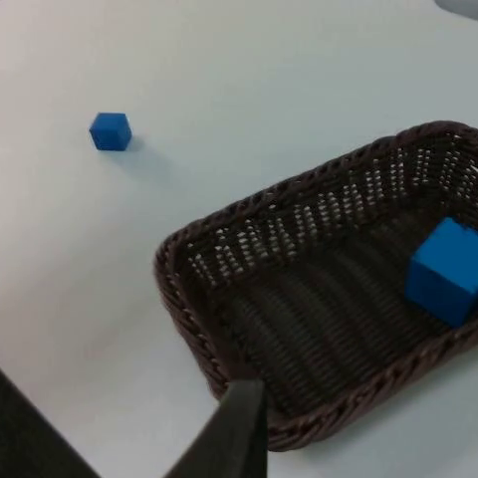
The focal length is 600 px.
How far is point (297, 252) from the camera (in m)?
0.504
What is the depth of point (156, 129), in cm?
65.7
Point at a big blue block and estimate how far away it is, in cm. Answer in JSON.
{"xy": [457, 261], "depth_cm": 42.9}
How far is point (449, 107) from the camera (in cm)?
65.5
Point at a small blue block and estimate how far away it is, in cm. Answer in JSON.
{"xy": [110, 129], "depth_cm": 61.5}
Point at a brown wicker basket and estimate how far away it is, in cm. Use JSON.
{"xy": [283, 284], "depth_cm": 49.0}
